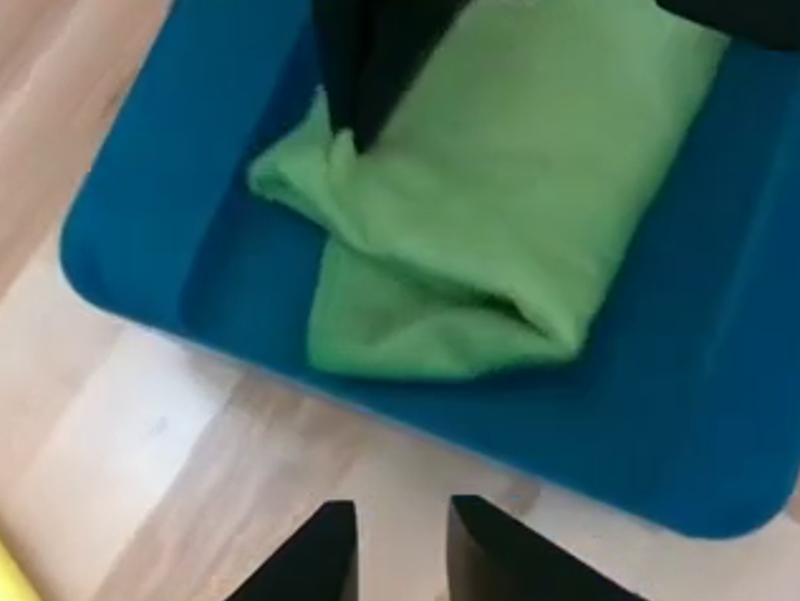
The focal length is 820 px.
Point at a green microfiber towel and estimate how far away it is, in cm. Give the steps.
Location: (483, 210)
Edge pixels: (310, 315), (724, 48)
Span in the image = √((724 − 310)² + (315 − 48)²) = 493 px
Actual span ≈ 15.5 cm
Distance from the camera = focal length × actual span ÷ span in the image = 820 × 15.5 ÷ 493 = 25.8 cm
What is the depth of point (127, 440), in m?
0.27
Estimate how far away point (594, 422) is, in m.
0.25
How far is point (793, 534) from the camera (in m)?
0.24
